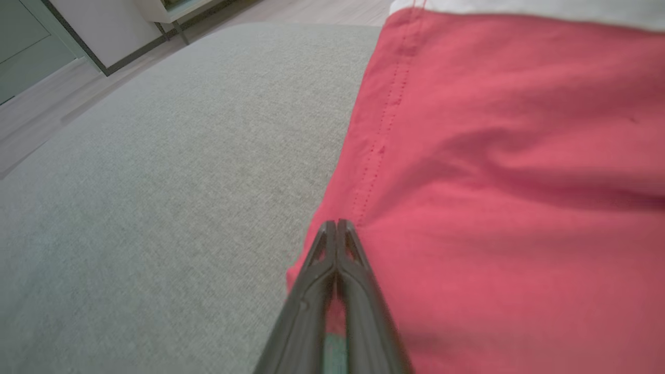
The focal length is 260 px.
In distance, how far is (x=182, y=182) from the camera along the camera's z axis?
18.1 cm

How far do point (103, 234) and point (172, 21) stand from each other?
6.228 ft

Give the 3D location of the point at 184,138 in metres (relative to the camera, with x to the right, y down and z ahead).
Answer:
(-0.126, -0.058, 0.215)

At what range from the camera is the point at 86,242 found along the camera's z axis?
0.583ft

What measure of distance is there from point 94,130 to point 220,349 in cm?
33.3

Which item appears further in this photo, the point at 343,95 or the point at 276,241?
the point at 343,95

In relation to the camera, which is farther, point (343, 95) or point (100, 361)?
point (343, 95)

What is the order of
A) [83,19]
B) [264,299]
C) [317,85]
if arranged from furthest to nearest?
1. [83,19]
2. [317,85]
3. [264,299]

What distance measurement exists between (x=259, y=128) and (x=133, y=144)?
137 millimetres

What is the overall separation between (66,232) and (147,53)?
2087 millimetres

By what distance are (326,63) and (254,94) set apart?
7.3 cm

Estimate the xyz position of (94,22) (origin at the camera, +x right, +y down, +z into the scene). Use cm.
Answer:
(-141.0, -109.2, 141.7)

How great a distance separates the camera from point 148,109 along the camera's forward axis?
277mm

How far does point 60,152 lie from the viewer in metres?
0.287

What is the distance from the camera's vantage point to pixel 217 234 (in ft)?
0.474

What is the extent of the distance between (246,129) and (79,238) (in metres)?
0.148

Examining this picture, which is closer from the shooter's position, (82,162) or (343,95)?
(343,95)

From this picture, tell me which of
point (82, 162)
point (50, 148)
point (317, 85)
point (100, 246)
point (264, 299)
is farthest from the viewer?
point (50, 148)

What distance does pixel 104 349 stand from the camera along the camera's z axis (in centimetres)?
12.7

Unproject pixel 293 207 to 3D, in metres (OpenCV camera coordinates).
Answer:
(-0.022, 0.000, 0.140)

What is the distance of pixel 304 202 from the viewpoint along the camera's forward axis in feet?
0.460

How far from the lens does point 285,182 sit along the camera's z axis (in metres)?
0.153

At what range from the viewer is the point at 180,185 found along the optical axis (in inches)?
7.08
